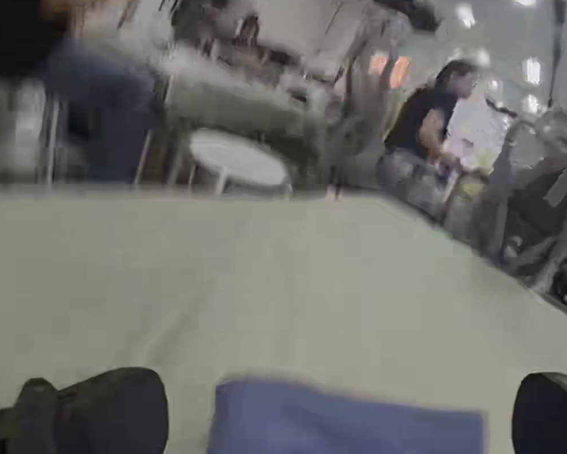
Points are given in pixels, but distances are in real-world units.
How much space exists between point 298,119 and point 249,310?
155.2 centimetres

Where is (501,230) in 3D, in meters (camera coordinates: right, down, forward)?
(0.818, 0.018, 1.038)

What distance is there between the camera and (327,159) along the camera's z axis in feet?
4.734

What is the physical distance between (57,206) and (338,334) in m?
0.400

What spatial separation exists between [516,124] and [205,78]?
48.38 inches

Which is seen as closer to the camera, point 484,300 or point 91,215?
point 91,215

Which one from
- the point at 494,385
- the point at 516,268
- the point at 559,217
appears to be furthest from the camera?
the point at 516,268

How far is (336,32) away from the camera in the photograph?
21.103ft

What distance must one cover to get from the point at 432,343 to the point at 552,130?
925 millimetres

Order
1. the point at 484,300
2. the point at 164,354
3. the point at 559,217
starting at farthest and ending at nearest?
the point at 559,217
the point at 484,300
the point at 164,354

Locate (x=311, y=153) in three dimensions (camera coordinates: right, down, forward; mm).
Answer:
(137, -372, 1611)

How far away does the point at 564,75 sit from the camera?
4170 millimetres

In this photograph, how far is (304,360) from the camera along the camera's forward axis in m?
0.311

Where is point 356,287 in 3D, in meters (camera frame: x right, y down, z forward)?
(0.111, 0.095, 0.484)

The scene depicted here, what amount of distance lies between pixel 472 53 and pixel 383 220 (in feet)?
21.713

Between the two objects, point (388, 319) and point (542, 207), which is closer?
point (388, 319)

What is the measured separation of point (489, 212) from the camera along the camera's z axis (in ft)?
3.467

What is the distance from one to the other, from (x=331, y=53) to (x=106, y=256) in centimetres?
750.0

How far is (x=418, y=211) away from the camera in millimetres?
1319

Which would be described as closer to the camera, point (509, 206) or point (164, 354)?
point (164, 354)

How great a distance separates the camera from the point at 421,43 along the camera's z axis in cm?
591.3

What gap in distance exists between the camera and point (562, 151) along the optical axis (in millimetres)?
771

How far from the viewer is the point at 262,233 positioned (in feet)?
1.754
